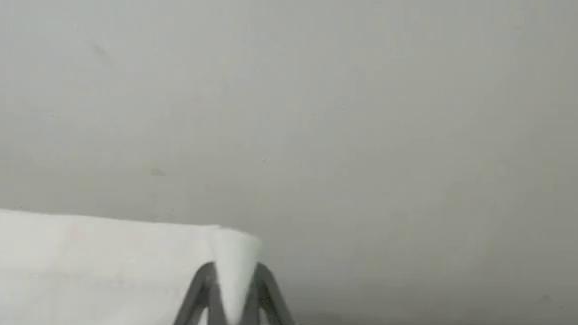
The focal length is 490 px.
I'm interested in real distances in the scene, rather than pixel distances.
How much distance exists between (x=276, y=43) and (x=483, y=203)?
158 mm

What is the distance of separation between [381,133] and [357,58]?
0.05 metres

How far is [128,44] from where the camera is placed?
0.821 ft

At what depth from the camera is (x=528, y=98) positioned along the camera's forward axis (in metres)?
0.25

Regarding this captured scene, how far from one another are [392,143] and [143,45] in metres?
0.14

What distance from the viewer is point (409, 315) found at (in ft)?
1.29

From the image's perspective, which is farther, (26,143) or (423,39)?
(26,143)

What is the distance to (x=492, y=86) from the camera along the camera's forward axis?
25.0 cm

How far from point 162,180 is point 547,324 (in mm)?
308

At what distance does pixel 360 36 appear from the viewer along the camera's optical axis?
0.780 feet

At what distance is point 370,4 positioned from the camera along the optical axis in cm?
22.7

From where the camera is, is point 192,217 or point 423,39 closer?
point 423,39

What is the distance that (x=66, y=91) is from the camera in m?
0.28

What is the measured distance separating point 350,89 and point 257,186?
3.56 inches

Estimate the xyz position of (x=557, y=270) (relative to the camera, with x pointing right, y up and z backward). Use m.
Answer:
(0.178, -0.073, -0.340)

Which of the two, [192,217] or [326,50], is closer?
[326,50]

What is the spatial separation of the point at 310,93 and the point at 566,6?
0.12 metres

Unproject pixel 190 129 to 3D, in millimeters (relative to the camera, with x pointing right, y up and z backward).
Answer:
(-58, 19, -286)

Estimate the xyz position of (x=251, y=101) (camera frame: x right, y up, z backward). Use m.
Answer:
(-0.021, 0.032, -0.269)

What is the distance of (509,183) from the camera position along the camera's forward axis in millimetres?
292

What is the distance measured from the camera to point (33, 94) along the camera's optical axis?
27.8cm
